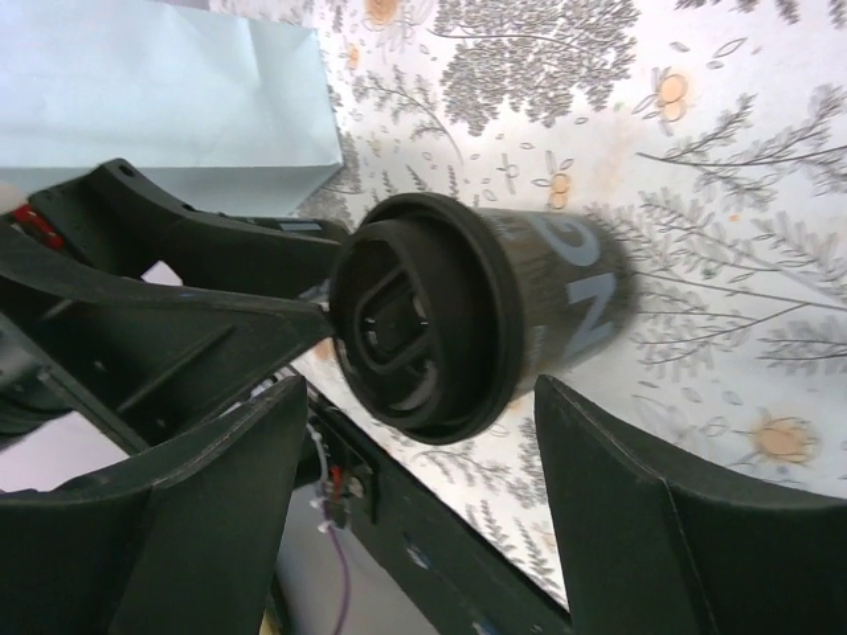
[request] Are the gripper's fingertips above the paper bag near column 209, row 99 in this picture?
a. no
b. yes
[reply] a
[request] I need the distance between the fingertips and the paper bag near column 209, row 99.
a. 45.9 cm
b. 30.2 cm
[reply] b
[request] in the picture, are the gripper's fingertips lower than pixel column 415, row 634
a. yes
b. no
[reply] b
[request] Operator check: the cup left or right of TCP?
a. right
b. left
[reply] a
